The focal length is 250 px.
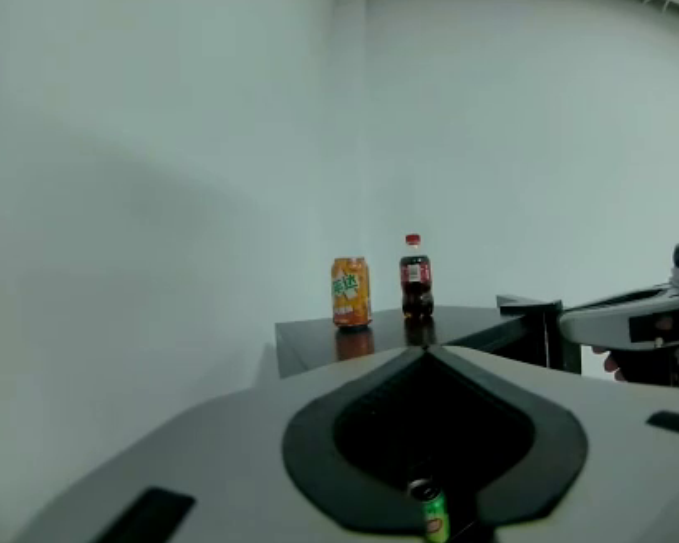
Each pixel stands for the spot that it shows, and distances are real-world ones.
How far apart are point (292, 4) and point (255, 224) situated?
738mm

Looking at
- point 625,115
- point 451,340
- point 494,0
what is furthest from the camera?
point 494,0

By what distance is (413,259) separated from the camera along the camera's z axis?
1.491ft

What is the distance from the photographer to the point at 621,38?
37.3cm

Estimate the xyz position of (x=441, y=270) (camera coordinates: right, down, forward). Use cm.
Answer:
(32.6, 0.5, 77.2)

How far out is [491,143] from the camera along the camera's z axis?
2.276 ft

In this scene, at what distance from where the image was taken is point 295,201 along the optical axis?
72.2cm

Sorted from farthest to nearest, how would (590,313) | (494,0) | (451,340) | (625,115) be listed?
1. (494,0)
2. (625,115)
3. (451,340)
4. (590,313)

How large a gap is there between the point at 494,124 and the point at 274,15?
82.5 centimetres

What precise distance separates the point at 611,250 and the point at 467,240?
0.563 meters

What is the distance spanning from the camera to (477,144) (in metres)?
0.711

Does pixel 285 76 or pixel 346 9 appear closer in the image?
pixel 285 76

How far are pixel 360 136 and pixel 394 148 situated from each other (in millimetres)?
136

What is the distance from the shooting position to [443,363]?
0.095 meters

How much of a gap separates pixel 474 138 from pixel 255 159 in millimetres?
723

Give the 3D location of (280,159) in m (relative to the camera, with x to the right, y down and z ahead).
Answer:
(-0.169, -0.289, 0.644)

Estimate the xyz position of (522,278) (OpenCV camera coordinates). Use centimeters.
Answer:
(58.5, 4.9, 68.0)

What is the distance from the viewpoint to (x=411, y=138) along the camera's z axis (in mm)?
793

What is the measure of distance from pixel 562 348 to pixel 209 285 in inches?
23.72

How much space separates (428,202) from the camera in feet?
2.558

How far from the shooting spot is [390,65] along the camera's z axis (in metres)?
0.817

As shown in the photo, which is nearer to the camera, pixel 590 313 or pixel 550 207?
pixel 590 313
